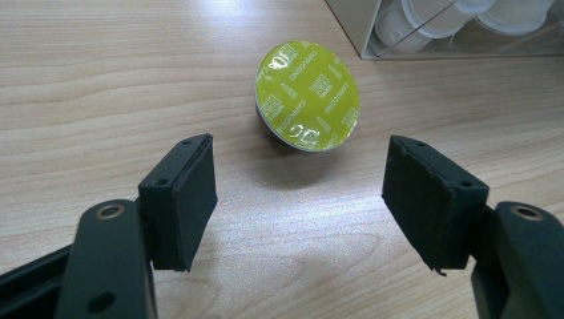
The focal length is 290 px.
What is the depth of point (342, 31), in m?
0.230
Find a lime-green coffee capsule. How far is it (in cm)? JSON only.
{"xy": [306, 91], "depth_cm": 13.2}
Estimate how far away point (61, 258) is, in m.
0.064
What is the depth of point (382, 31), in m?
0.200
